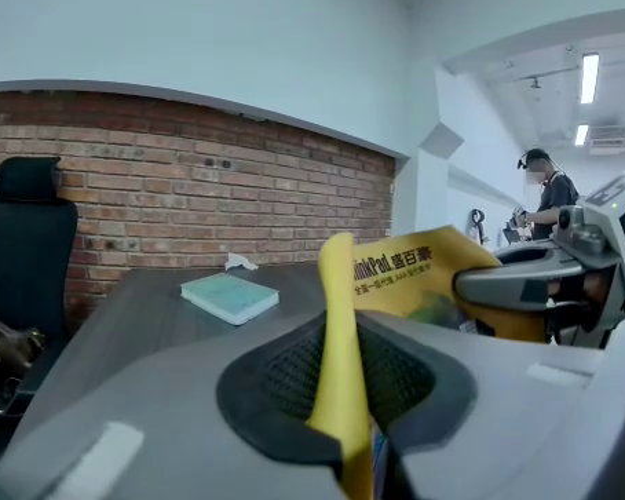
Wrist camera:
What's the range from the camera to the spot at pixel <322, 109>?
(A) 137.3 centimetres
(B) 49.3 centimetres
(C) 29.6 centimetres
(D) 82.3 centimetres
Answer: (D) 82.3 centimetres
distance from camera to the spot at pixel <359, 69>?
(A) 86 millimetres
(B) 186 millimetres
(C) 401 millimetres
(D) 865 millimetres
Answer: (D) 865 millimetres
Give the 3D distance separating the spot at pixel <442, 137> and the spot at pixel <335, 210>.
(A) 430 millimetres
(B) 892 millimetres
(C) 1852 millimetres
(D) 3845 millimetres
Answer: (B) 892 millimetres
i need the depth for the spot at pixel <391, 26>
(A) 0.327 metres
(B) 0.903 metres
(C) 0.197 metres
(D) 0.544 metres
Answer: (B) 0.903 metres
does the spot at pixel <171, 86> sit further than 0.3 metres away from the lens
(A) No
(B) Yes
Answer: (B) Yes
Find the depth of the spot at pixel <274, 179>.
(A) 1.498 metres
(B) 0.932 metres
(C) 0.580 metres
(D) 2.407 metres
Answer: (B) 0.932 metres
